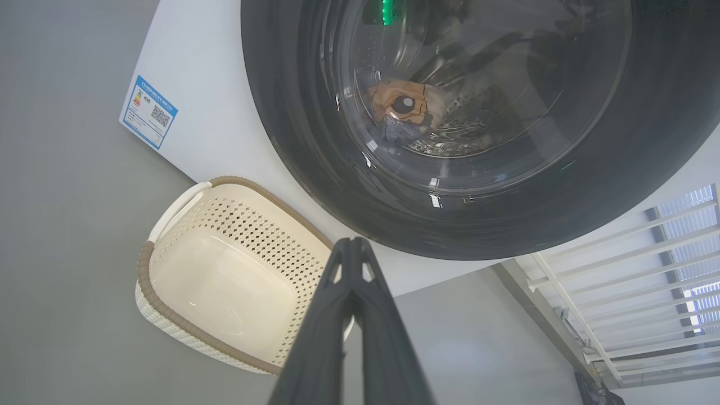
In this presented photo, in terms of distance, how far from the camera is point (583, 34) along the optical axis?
0.794 feet

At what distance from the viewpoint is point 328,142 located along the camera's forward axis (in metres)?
0.328

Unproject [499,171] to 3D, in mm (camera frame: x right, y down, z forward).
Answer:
(180, -34, 350)

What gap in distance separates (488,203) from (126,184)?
51.5 cm

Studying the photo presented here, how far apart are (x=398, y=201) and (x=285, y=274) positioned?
28.6 centimetres

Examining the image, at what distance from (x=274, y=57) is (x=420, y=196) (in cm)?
23.9

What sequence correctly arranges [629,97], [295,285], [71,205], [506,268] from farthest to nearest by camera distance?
[506,268] > [295,285] > [71,205] > [629,97]

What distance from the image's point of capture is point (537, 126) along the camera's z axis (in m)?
0.321

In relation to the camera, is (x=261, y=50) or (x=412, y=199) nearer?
(x=261, y=50)

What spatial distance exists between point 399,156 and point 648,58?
10.46 inches

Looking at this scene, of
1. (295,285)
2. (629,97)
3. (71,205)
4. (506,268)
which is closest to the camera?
(629,97)

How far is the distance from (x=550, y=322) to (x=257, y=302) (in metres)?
1.623

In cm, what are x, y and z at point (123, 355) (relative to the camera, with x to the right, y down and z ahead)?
(-27.9, 18.6, 30.2)

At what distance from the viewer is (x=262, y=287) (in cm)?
48.8

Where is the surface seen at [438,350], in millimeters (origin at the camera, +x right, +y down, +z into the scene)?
(215, 425, 745)

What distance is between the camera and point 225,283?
44.5 centimetres

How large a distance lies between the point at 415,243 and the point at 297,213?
198mm

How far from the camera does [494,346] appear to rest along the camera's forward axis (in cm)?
100.1

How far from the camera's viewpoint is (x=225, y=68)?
0.321 m

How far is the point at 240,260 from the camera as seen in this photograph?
481 millimetres

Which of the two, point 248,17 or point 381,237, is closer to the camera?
point 248,17

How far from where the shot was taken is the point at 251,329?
438mm

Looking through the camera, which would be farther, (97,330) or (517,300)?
(517,300)
